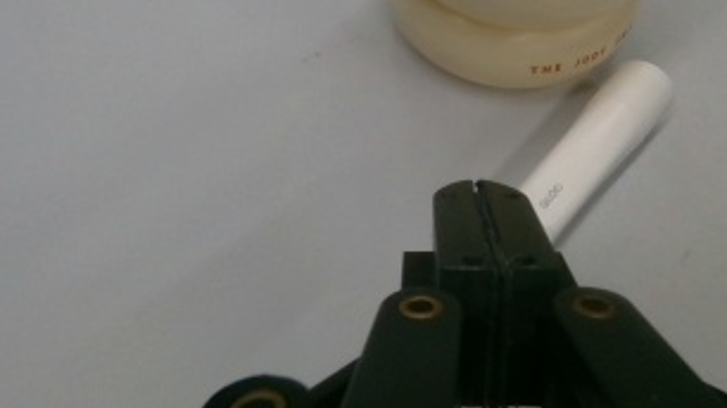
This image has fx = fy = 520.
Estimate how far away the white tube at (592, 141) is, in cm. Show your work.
Actual size ~ 2.0 cm
Endpoints: (574, 125), (618, 164)
Size in pixels = sqrt((618 - 574)**2 + (164 - 125)**2) = 59 px
Distance from the camera = focal length * actual size / size in pixels = 520 * 2.0 / 59 = 17.6 cm
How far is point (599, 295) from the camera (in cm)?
7.9
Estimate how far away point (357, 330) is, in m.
0.165
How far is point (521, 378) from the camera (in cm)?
8.4
